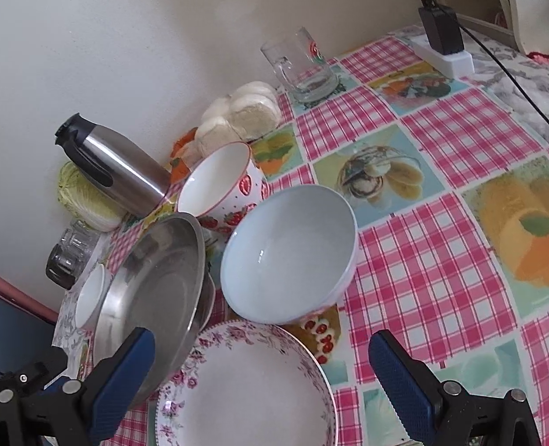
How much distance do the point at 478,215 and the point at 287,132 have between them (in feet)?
0.93

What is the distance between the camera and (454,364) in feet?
0.42

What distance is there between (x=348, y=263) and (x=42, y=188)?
0.96 meters

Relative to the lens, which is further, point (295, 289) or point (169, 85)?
point (169, 85)

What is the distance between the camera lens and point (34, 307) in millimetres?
1123

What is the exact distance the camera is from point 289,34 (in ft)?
1.22

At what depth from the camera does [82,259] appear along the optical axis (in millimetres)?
619

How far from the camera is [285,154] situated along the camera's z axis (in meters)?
0.35

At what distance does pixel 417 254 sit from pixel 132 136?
68.3 centimetres

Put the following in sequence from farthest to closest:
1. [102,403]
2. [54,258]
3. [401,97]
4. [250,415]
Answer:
[54,258] → [401,97] → [250,415] → [102,403]

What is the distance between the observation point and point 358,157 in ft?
0.93

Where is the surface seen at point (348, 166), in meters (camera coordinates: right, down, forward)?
(0.080, -0.062, 0.283)

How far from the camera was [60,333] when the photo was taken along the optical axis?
54.0 centimetres

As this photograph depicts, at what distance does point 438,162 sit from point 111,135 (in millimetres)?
550

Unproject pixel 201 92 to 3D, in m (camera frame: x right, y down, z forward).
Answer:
(-0.163, -0.307, 0.562)

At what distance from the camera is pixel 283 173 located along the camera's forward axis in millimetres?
339

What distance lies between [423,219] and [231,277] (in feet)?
0.54

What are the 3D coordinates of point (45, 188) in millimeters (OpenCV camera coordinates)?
(-755, -143, 655)

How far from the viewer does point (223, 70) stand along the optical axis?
531 mm

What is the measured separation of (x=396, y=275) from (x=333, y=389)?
0.318 ft

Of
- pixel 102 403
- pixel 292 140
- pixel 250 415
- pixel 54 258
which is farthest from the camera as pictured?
pixel 54 258

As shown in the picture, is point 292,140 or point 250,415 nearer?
point 250,415

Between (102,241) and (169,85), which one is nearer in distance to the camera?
(169,85)
